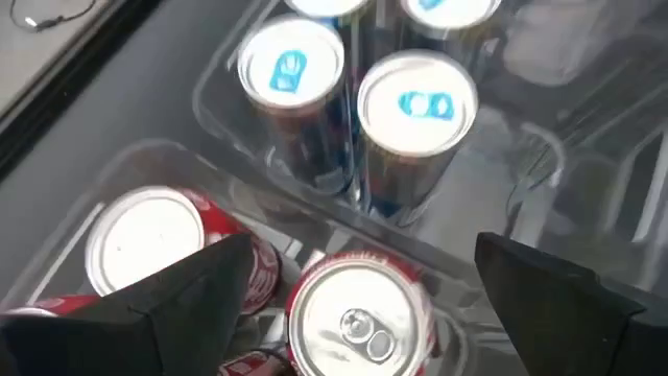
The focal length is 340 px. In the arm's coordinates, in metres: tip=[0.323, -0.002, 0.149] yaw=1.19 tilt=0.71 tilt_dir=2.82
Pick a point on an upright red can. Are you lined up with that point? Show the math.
Upright red can: at (360, 318)
Spot straight below the gripper: (365, 264)
Error right in the picture ~ -0.003 m
Error up in the picture ~ -0.020 m
Picture right, in the arm's axes = (cos(yaw), sin(yaw)) = (cos(1.19), sin(1.19)) = (0.372, 0.928)
Picture up, in the arm's axes = (-sin(yaw), cos(yaw)) = (-0.928, 0.372)
Move = error right * picture right + error up * picture up = -0.003 * (0.372, 0.928) + (-0.020) * (-0.928, 0.372) = (0.017, -0.010) m
Target = tip + move = (0.323, -0.002) + (0.017, -0.010) = (0.340, -0.012) m
Distance to move = sqrt(0.017**2 + (-0.010)**2) = 0.01972 m
Lined up (within 0.02 m)? 0.01972 < 0.02, so yes
